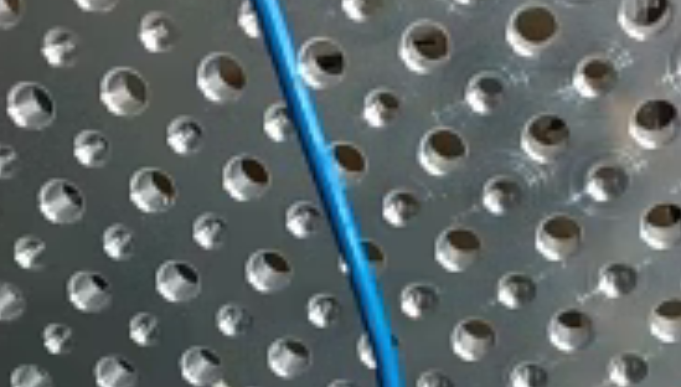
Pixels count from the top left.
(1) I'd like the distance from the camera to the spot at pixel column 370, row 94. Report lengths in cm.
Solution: 21.6 cm
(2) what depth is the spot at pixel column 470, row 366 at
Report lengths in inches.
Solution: 9.0 in
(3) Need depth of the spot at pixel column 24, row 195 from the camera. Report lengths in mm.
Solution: 238 mm
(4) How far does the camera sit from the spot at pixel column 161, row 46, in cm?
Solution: 22.4 cm
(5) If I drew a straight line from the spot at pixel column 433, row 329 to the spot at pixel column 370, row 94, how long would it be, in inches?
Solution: 2.0 in
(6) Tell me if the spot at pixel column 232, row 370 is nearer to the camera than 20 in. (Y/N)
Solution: Y
